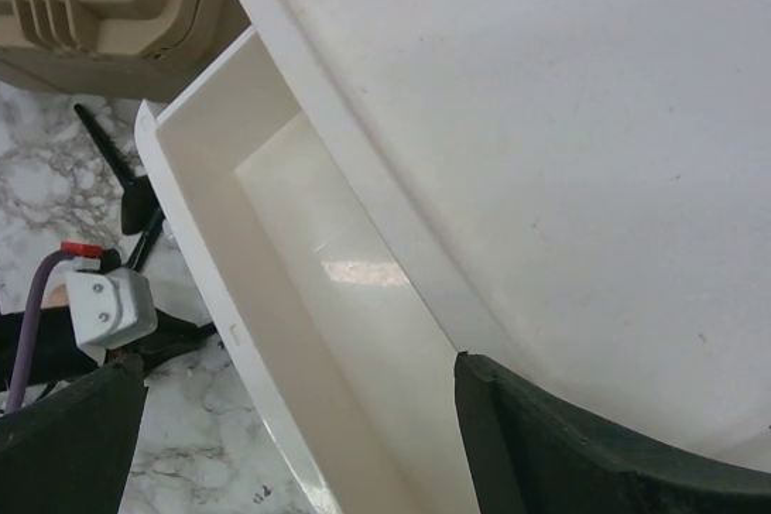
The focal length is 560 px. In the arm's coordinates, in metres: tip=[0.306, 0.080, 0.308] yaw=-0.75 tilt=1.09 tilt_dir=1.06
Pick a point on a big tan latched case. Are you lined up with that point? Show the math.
Big tan latched case: pixel (129, 24)
Where the gripper would land if it went straight down: (430, 374)
Offset right in the picture ≈ -0.174 m
Offset up in the picture ≈ 0.223 m
Picture right, in the arm's axes = (cos(yaw), sin(yaw)) = (cos(-0.75), sin(-0.75)) = (0.732, -0.682)
Picture up, in the arm's axes = (-sin(yaw), cos(yaw)) = (0.682, 0.732)
Move = offset right · picture right + offset up · picture up = -0.174 · (0.732, -0.682) + 0.223 · (0.682, 0.732) = (0.025, 0.282) m
Goal = tip + move = (0.306, 0.080) + (0.025, 0.282) = (0.331, 0.362) m
Length of the move = √(0.025² + 0.282²) = 0.283 m
Lined up (within 0.02 m)? 0.283 ≥ 0.02, so no
